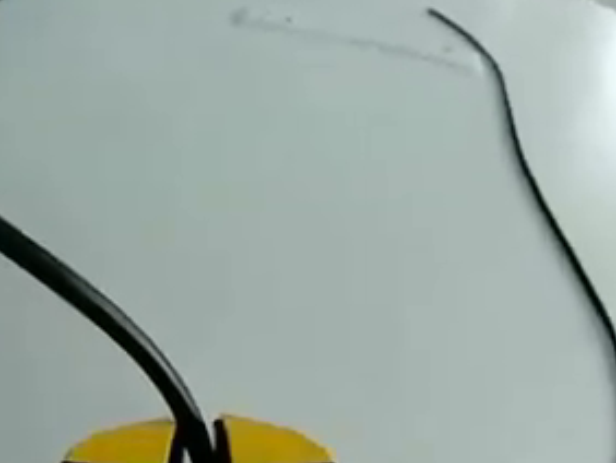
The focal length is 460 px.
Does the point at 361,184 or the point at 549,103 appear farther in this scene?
the point at 549,103

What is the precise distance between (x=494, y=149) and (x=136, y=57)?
14.87 inches

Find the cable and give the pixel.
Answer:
(20, 247)

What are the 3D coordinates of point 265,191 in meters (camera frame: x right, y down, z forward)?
(-0.030, -0.029, 0.329)

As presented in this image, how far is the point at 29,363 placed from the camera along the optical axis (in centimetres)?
21.6

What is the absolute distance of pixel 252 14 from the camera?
548 mm

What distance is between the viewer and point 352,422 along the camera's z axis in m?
0.224

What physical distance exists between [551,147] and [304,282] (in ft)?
0.988

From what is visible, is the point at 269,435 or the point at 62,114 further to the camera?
the point at 62,114

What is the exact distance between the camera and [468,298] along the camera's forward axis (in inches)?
11.20

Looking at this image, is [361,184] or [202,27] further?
[202,27]

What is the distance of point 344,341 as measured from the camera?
0.840 ft

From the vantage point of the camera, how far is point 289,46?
0.486 metres

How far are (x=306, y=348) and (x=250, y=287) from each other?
0.170 feet

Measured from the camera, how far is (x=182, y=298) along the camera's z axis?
0.262 meters

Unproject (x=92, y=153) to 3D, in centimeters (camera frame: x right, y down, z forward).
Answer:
(-17.1, -6.2, 33.8)

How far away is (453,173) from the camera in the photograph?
1.196 feet

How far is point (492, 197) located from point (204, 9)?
43.6 centimetres
